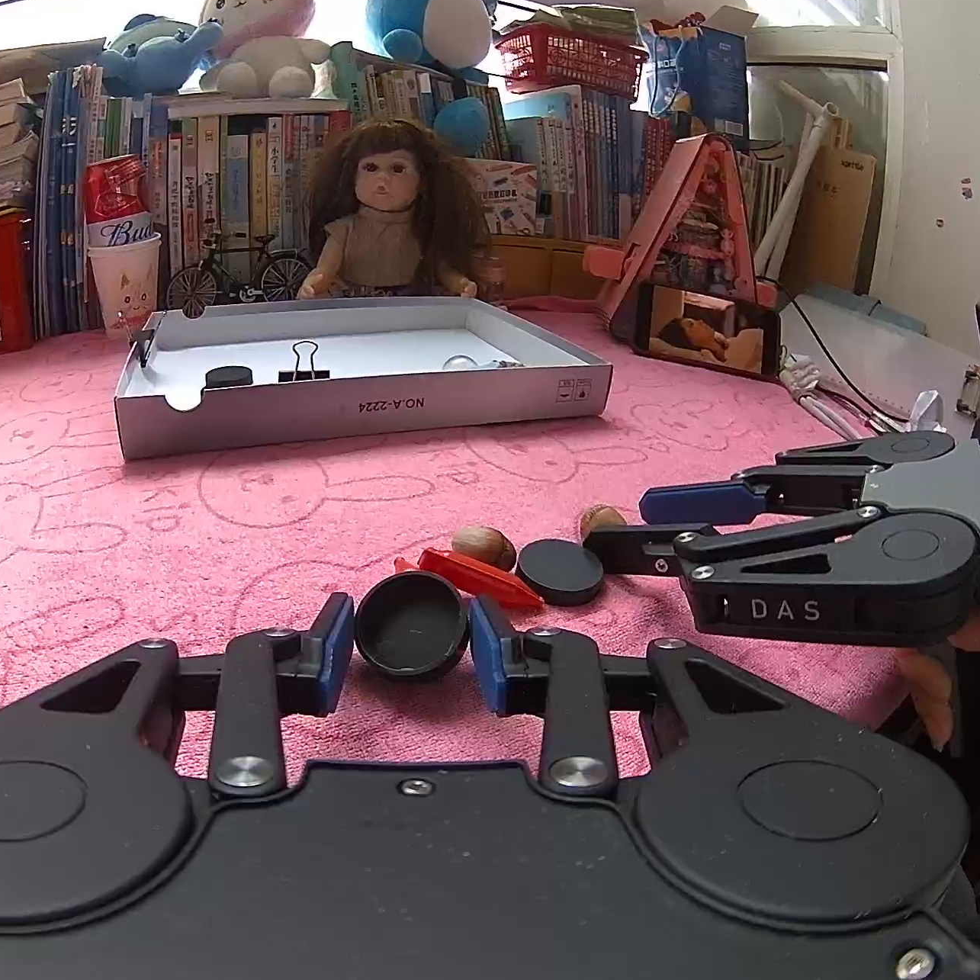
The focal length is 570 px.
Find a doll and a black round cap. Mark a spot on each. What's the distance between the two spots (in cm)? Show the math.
Doll: at (396, 210), depth ≈ 53.2 cm
Black round cap: at (412, 630), depth ≈ 15.6 cm
Offset in the image plane ≈ 30.5 cm
Depth offset = 53.2 - 15.6 = 37.6 cm
Distance = √(offset in the image plane² + depth offset²) = √(30.5² + 37.6²) = 48.4 cm
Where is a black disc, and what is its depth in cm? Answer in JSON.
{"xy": [561, 572], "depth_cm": 20.3}
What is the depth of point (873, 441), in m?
0.182
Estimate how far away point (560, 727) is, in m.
0.070
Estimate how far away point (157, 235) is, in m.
0.490
